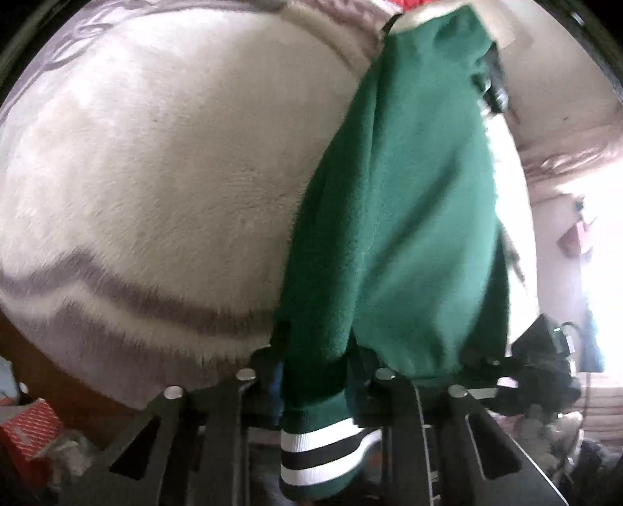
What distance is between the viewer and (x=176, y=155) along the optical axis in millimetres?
135

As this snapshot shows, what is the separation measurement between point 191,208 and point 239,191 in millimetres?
34

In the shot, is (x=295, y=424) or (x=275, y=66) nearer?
(x=295, y=424)

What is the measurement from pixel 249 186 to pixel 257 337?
0.099 metres

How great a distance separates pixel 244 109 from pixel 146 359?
190 millimetres

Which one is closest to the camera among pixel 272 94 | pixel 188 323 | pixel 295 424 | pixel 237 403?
pixel 237 403

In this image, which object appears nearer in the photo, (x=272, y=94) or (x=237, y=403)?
(x=237, y=403)

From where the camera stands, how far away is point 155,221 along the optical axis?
0.409ft

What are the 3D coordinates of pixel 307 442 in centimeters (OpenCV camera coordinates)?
(-0.2, 8.8, 8.7)

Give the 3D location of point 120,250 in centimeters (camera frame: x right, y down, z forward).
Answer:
(-11.5, -0.4, 11.2)

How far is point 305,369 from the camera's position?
0.332ft

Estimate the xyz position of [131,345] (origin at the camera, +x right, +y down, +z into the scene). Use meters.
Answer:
(-0.109, 0.054, 0.107)

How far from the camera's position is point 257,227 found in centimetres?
15.4

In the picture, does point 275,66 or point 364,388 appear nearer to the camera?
point 364,388

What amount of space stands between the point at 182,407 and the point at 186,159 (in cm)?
14.4

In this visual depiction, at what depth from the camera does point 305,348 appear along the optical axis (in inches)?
4.13

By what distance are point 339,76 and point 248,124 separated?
0.445ft

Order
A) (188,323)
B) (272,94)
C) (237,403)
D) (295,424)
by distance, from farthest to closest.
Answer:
(272,94), (188,323), (295,424), (237,403)

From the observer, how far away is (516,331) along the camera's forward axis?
0.331 metres

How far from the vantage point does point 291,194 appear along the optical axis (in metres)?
0.168

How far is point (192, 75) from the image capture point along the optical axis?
143 millimetres

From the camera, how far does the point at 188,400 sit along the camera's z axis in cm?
6.4

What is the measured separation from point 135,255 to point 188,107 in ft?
0.379
